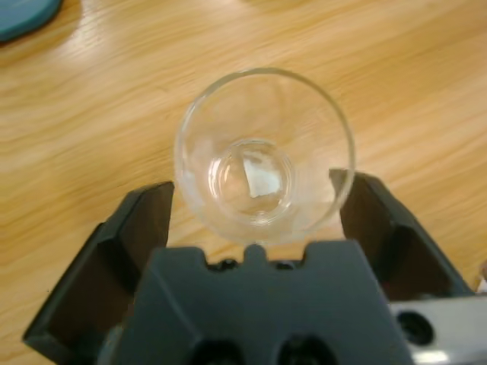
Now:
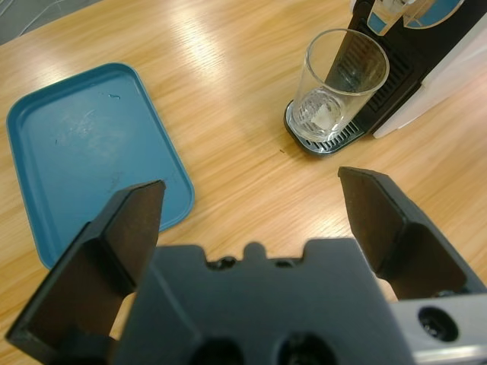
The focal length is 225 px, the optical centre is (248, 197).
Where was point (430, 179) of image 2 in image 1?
[426, 32]
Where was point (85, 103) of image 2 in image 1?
out of view
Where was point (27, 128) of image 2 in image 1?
out of view
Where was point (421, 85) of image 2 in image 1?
out of view
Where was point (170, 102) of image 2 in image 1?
out of view
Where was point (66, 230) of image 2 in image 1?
out of view
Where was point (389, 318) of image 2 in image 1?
on the gripper
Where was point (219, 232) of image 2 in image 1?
[92, 50]
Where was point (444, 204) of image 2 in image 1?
[436, 69]
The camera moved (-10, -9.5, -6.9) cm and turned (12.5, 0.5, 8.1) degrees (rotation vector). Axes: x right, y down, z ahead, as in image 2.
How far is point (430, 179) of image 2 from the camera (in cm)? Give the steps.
Match in image 1: (426, 32)
Lens distortion: too large to triangulate
Estimated depth: about 28.7 cm
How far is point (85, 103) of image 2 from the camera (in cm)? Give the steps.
Match in image 1: out of view, so can't triangulate
Estimated depth: about 29.1 cm
